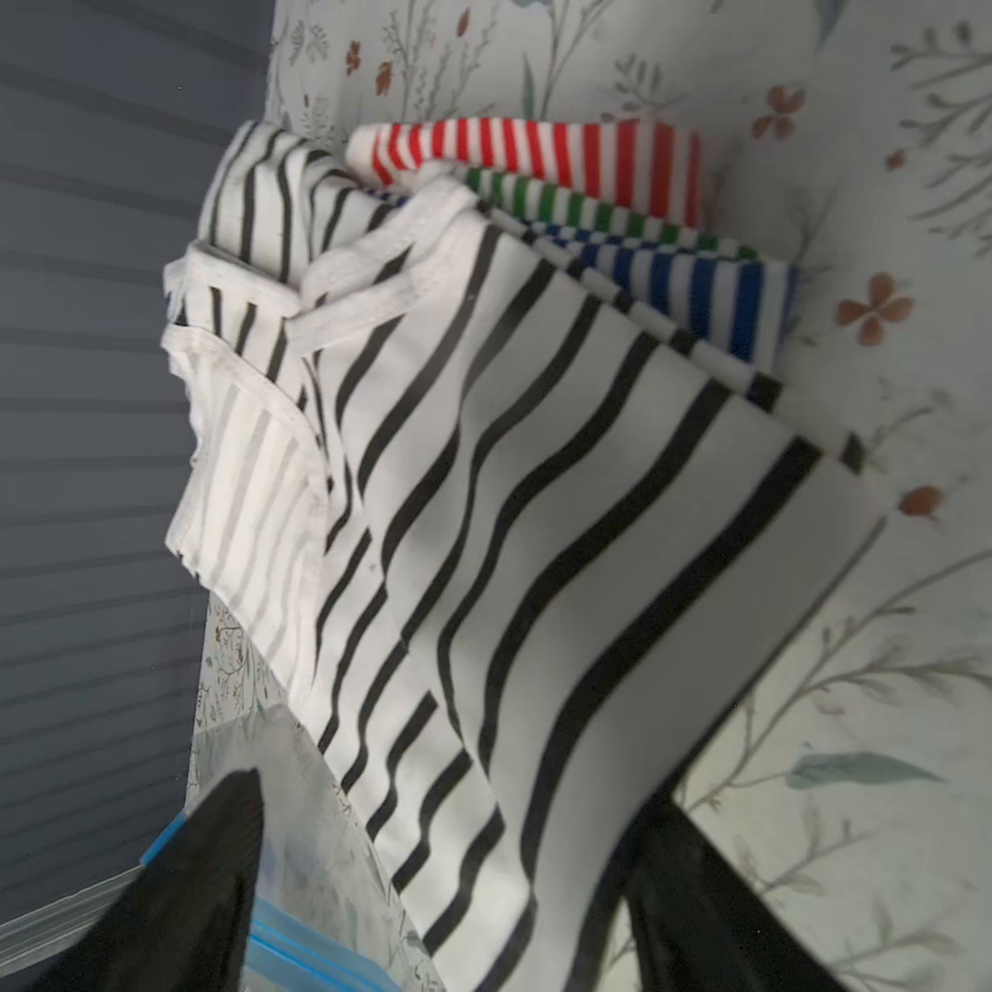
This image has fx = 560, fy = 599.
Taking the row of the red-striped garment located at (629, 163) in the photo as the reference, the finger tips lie below it.
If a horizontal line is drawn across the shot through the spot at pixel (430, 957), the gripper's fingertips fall above it.
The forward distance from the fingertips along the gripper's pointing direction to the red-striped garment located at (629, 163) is 10.5 centimeters.
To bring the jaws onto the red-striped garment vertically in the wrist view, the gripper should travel 9.4 centimeters up.
